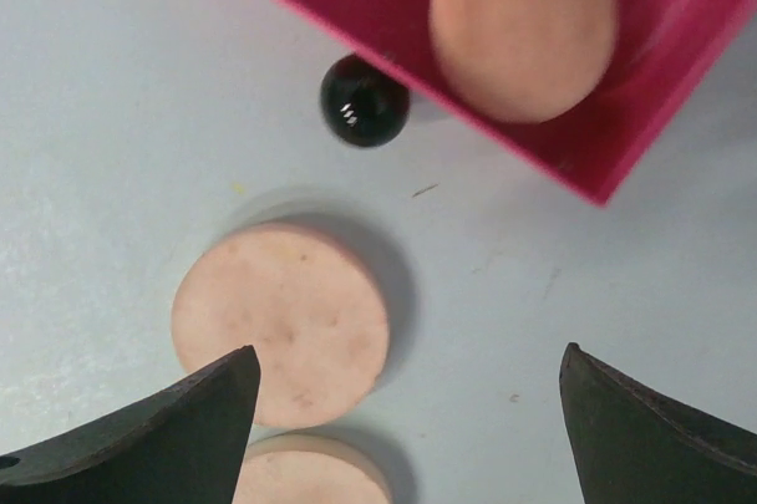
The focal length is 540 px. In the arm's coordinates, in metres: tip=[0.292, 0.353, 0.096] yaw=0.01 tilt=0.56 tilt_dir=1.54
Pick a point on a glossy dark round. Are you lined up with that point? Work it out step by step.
Glossy dark round: at (362, 96)
Spot straight below the gripper: (404, 275)
Offset right in the image ≈ -0.013 m
Offset up in the image ≈ 0.070 m
Image right, in the arm's axes = (cos(yaw), sin(yaw)) = (cos(0.01), sin(0.01)) = (1.000, 0.010)
Image up, in the arm's axes = (-sin(yaw), cos(yaw)) = (-0.010, 1.000)
Move = offset right * image right + offset up * image up = -0.013 * (1.000, 0.010) + 0.070 * (-0.010, 1.000) = (-0.014, 0.070) m
New position = tip + move = (0.292, 0.353) + (-0.014, 0.070) = (0.278, 0.423) m
Length of the move = sqrt((-0.014)^2 + 0.070^2) = 0.071 m
Lined up (within 0.02 m)? 0.071 >= 0.02, so no
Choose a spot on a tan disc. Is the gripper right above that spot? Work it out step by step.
Tan disc: at (278, 293)
Spot straight below the gripper: (404, 275)
Offset right in the image ≈ -0.050 m
Offset up in the image ≈ -0.003 m
Image right, in the arm's axes = (cos(yaw), sin(yaw)) = (cos(0.01), sin(0.01)) = (1.000, 0.010)
Image up, in the arm's axes = (-sin(yaw), cos(yaw)) = (-0.010, 1.000)
Move = offset right * image right + offset up * image up = -0.050 * (1.000, 0.010) + (-0.003) * (-0.010, 1.000) = (-0.050, -0.004) m
New position = tip + move = (0.292, 0.353) + (-0.050, -0.004) = (0.242, 0.349) m
Length of the move = sqrt((-0.050)^2 + (-0.004)^2) = 0.050 m
Lined up (within 0.02 m)? 0.050 >= 0.02, so no
